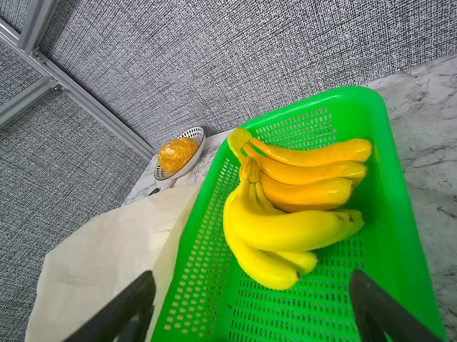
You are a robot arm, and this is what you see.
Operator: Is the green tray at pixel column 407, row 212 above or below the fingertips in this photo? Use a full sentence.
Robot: The green tray at pixel column 407, row 212 appears above the fingertips in the photo.
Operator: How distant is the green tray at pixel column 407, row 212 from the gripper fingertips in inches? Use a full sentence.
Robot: Distance from the claw tips to the green tray at pixel column 407, row 212 is estimated at 5.6 inches.
